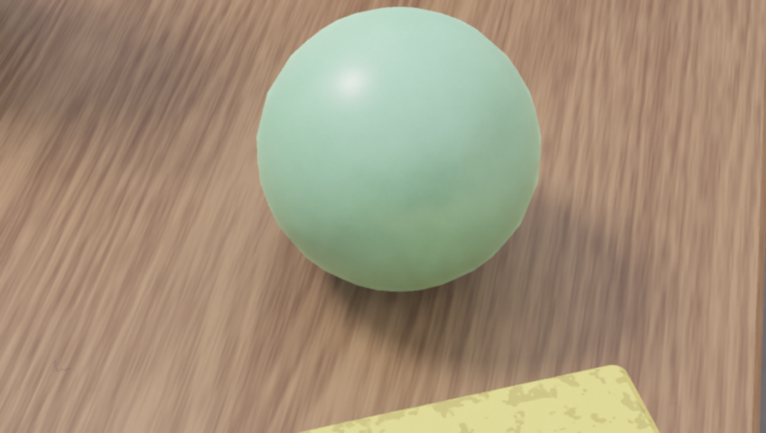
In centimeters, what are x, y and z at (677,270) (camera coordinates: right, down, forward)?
(7.2, 1.3, 41.7)

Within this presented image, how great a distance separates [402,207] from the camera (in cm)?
36.8

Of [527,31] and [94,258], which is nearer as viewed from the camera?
[94,258]

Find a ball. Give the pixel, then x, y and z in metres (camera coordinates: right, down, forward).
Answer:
(398, 149), at (0.003, -0.015, 0.365)

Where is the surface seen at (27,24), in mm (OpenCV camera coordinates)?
(-103, -56, 490)

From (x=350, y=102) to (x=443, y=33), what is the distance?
2.8cm

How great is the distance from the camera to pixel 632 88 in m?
0.471

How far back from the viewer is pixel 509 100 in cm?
37.8

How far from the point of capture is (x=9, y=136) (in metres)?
0.453

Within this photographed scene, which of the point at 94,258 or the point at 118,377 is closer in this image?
the point at 118,377

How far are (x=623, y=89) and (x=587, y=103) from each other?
0.040ft

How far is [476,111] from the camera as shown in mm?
370

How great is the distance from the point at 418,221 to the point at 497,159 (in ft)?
0.073

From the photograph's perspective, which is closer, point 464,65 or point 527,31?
point 464,65

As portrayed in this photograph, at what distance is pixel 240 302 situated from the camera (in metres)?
0.407

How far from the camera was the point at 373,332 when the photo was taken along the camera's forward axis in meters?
0.400

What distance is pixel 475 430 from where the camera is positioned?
34.6 cm

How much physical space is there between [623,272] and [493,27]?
106mm
